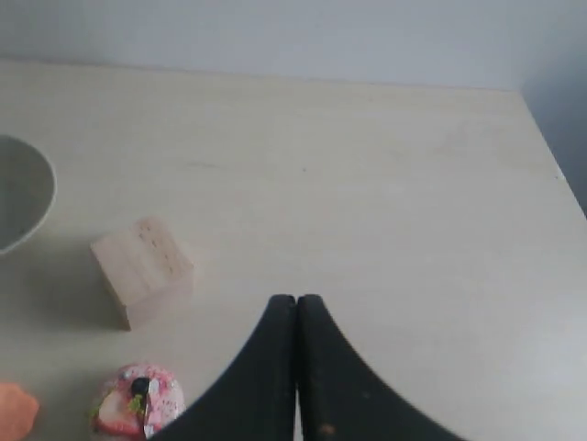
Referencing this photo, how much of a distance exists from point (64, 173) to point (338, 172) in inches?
11.66

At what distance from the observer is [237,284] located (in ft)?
1.435

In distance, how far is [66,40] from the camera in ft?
1.679

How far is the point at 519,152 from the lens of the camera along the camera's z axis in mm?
612

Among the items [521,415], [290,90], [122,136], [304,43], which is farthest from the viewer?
[290,90]

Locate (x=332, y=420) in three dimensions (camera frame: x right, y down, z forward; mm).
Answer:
(6, 31, 65)

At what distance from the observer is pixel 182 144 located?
1.685 feet

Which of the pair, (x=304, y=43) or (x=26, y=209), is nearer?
(x=26, y=209)

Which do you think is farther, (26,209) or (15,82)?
(15,82)

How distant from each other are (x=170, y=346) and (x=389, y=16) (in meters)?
0.426

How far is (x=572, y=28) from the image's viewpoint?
22.75 inches

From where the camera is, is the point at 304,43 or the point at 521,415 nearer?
the point at 521,415

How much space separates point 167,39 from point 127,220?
21.9cm

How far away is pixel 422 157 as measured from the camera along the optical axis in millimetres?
573

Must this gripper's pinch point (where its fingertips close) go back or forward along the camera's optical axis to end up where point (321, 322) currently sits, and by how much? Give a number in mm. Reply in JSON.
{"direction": "back", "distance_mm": 21}

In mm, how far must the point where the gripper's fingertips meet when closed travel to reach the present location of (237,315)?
314

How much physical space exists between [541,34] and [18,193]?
2.058ft

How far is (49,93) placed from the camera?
1.688 ft

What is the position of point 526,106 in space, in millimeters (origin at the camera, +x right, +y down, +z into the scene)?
(344, -141, 669)

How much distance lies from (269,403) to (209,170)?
446mm

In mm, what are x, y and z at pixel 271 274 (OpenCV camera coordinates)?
(-20, 72, 449)

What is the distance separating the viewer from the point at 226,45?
540mm

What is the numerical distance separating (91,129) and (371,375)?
495 mm

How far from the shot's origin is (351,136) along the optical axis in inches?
22.45

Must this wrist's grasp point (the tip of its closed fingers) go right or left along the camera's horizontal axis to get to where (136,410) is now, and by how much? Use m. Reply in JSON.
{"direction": "left", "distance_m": 0.110}

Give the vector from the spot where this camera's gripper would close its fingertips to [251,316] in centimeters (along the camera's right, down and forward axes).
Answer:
(-3.9, 7.3, 30.3)

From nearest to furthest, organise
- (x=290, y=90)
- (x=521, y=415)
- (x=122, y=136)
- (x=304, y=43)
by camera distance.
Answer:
(x=521, y=415) < (x=122, y=136) < (x=304, y=43) < (x=290, y=90)
